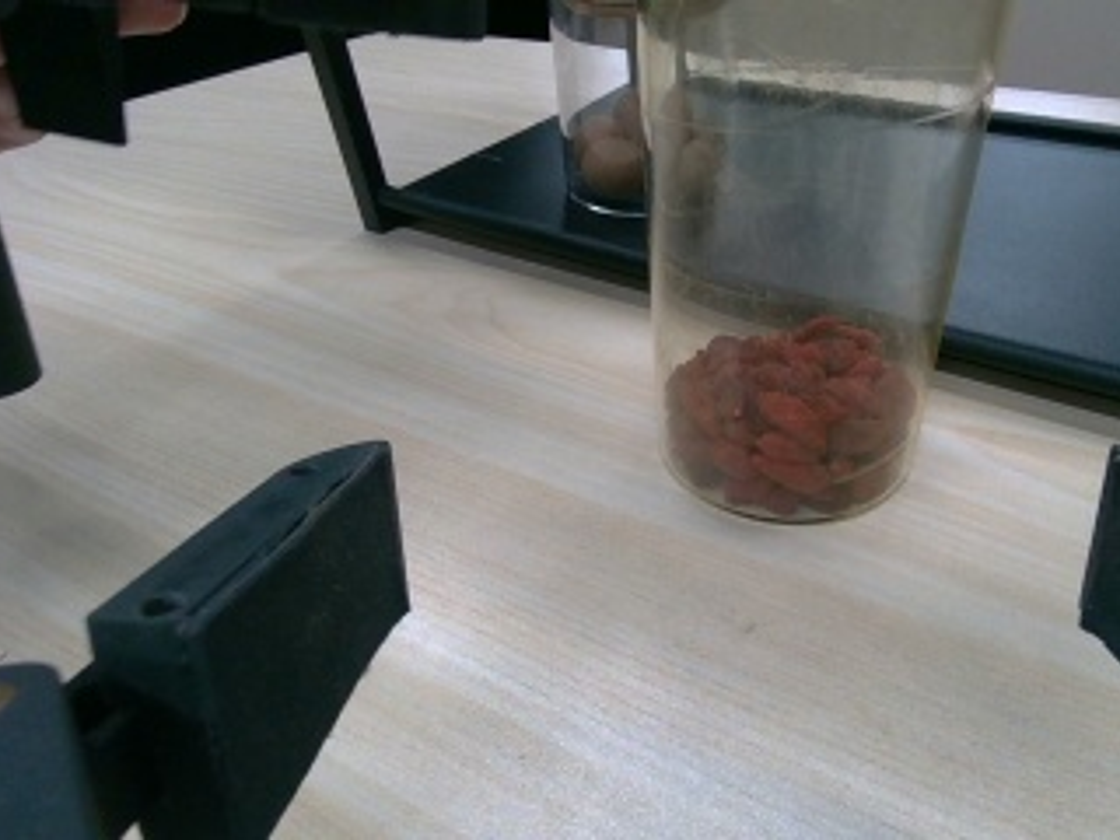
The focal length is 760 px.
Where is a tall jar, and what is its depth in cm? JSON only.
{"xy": [813, 96], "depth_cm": 12.2}
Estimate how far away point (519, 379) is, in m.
0.223
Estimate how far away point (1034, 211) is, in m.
0.284
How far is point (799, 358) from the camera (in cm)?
15.1
